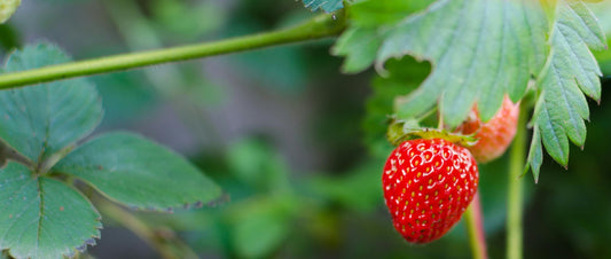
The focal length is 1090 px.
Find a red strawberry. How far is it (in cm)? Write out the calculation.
Position in the image: (428, 187)
Edges: (408, 241), (446, 140)
Span in the image = sqrt((446 - 408)**2 + (241 - 140)**2) = 108 px
Real span ~ 3.0 cm
Depth = focal length * real span / span in the image = 1090 * 3.0 / 108 = 30.3 cm
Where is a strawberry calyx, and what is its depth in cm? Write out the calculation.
Position in the image: (420, 132)
Edges: (389, 128), (477, 140)
Span in the image = sqrt((477 - 389)**2 + (140 - 128)**2) = 89 px
Real span ~ 2.5 cm
Depth = focal length * real span / span in the image = 1090 * 2.5 / 89 = 30.6 cm
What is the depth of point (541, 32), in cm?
27.6
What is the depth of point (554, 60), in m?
0.28
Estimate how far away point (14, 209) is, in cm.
29.3
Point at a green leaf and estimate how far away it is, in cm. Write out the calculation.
Position in the image: (139, 173)
Edges: (68, 155), (220, 194)
Span in the image = sqrt((220 - 68)**2 + (194 - 155)**2) = 157 px
Real span ~ 4.7 cm
Depth = focal length * real span / span in the image = 1090 * 4.7 / 157 = 32.6 cm
